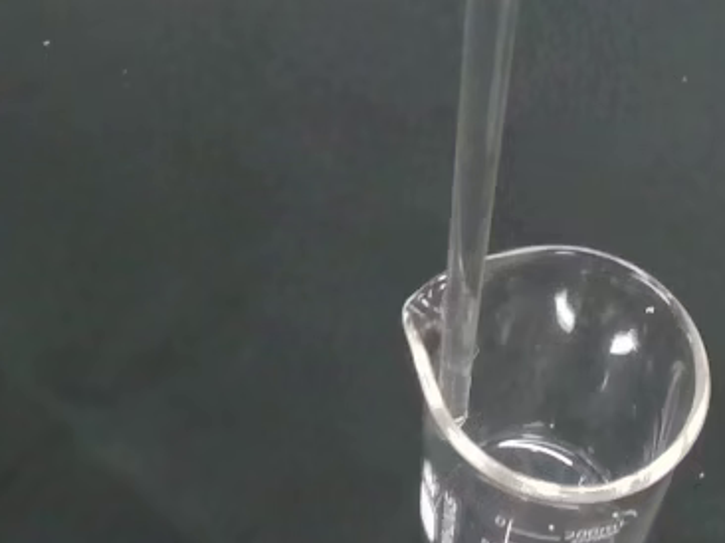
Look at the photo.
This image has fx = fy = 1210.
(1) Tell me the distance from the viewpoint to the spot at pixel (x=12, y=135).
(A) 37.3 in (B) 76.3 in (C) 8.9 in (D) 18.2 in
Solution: D
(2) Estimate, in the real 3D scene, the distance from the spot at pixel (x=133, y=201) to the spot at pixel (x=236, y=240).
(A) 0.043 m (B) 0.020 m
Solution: A
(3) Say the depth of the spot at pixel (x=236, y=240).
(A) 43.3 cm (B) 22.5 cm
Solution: A
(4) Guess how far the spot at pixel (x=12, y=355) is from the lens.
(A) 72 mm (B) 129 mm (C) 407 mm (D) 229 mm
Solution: C
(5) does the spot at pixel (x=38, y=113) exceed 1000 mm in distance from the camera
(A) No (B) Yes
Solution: A
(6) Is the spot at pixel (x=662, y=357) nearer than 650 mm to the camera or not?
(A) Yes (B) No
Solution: A
